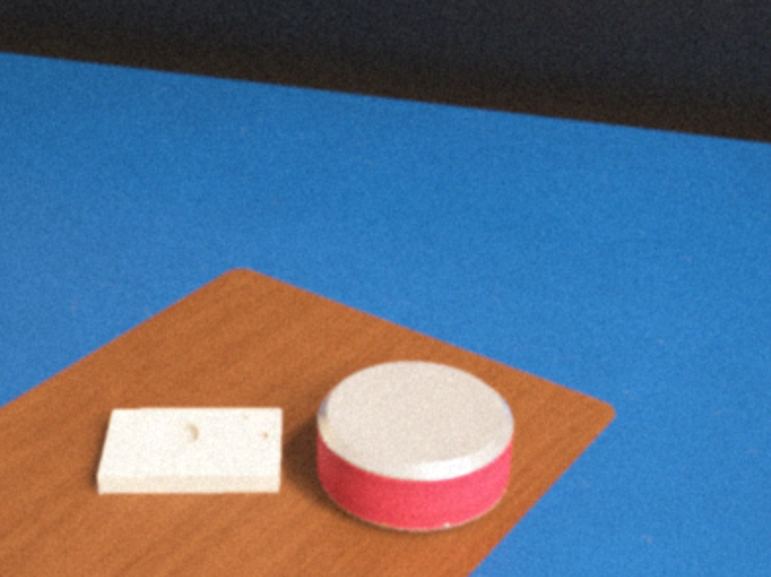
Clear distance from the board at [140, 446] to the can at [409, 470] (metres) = 0.017
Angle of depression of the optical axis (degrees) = 30
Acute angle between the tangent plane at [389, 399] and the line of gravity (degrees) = 90
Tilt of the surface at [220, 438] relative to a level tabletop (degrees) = 0
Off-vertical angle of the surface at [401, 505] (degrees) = 0
